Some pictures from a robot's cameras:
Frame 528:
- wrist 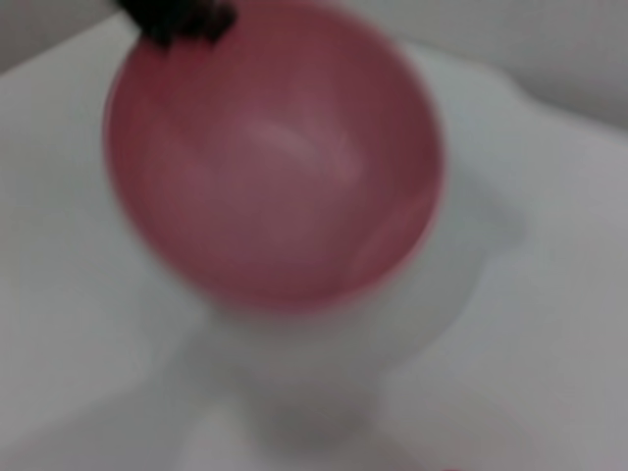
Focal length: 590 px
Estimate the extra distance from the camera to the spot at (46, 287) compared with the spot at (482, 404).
8.3 cm

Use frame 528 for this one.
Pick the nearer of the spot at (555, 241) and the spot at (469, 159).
the spot at (555, 241)

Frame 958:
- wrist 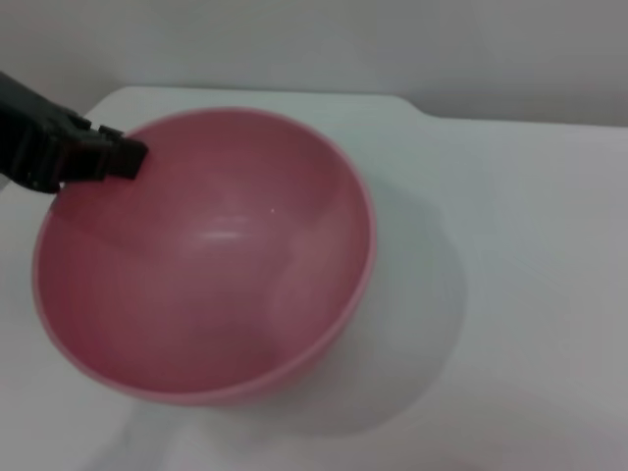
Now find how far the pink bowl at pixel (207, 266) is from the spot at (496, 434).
19.8 cm

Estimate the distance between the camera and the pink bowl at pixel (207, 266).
37.4 cm

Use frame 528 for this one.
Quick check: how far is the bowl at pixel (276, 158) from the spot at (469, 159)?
13.1 cm

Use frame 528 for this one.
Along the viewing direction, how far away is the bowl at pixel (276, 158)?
33.9 cm

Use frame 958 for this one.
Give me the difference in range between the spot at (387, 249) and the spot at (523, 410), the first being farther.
9.9 cm

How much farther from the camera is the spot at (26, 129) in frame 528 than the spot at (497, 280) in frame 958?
15.9 cm

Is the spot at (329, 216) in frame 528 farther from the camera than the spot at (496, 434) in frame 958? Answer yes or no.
yes

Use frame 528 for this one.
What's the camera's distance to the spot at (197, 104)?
31.8 cm

